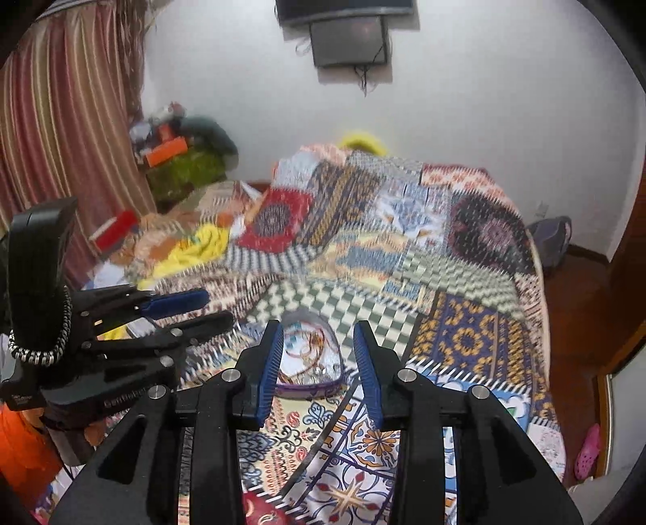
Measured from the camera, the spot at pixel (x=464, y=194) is fifty-nine centimetres away.
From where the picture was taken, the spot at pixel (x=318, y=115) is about one hundred twenty-eight centimetres away.
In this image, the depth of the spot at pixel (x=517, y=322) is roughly twenty-seven centimetres.
